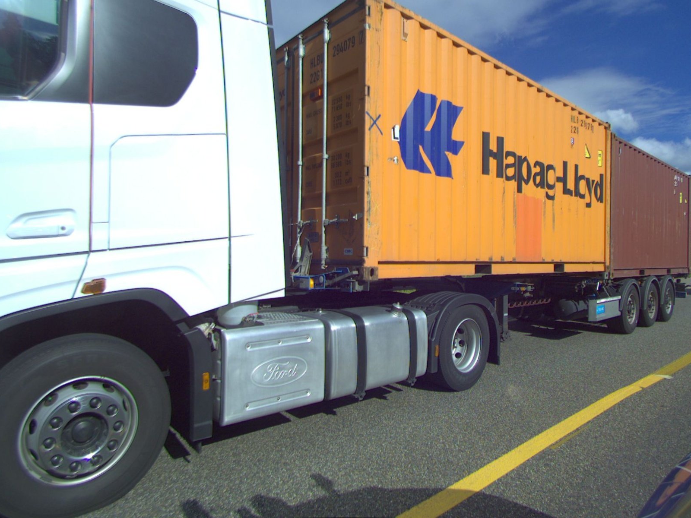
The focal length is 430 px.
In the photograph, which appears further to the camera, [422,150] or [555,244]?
[555,244]

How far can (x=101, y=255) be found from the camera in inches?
98.8

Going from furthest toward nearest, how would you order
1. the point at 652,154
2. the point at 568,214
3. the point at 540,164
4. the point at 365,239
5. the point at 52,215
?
the point at 652,154 → the point at 568,214 → the point at 540,164 → the point at 365,239 → the point at 52,215

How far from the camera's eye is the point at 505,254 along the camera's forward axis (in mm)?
5351

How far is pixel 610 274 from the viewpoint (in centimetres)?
765

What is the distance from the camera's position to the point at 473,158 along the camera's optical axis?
4965 mm

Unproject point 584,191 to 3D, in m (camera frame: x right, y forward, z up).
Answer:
(3.85, 6.90, 1.05)

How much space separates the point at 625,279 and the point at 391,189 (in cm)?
673

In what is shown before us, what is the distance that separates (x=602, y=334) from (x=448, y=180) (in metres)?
5.75

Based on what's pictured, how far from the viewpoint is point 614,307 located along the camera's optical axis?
25.8 ft

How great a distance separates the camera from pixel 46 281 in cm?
229

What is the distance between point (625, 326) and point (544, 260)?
3.77 m

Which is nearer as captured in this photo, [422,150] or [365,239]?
[365,239]

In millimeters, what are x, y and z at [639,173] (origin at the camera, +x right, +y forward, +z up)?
(5932, 8622, 1656)

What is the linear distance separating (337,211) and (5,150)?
2.68 meters

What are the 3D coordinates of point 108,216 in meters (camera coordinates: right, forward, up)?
(-1.38, 2.49, 0.24)

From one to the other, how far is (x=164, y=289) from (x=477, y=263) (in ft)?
12.1

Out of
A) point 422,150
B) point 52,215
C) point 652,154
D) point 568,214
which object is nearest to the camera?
point 52,215

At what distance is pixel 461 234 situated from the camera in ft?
15.8

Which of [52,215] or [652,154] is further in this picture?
[652,154]

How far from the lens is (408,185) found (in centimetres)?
424

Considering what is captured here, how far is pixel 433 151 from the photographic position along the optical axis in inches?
176

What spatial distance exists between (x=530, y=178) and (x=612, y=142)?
3.14 meters
